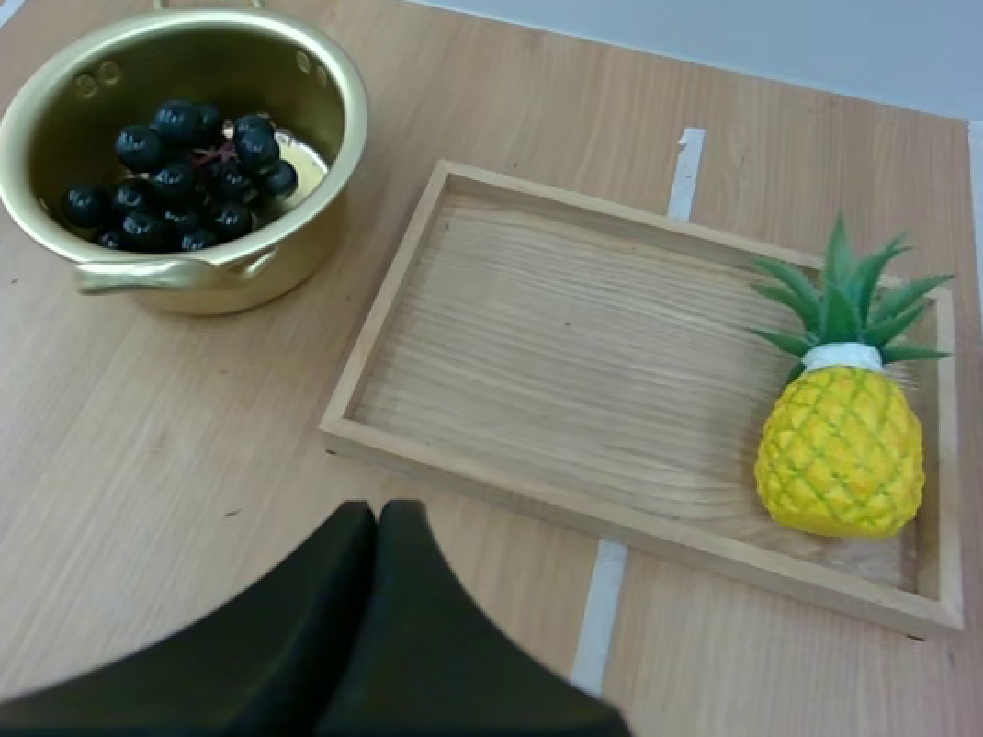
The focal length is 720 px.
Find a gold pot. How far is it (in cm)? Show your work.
Position in the image: (241, 59)
Edge pixels: (81, 41), (313, 271)
Apparent size = sqrt((313 - 81)^2 + (271 - 41)^2) = 327 px
Physical size ≈ 16.0 cm
Depth = focal length * physical size / apparent size = 720 * 16.0 / 327 = 35.2 cm
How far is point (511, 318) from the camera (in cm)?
34.5
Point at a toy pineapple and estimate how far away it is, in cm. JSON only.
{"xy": [842, 467], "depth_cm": 25.3}
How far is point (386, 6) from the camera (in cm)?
47.0
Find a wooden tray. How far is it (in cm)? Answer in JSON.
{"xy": [555, 362], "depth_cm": 33.4}
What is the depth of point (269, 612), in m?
0.075
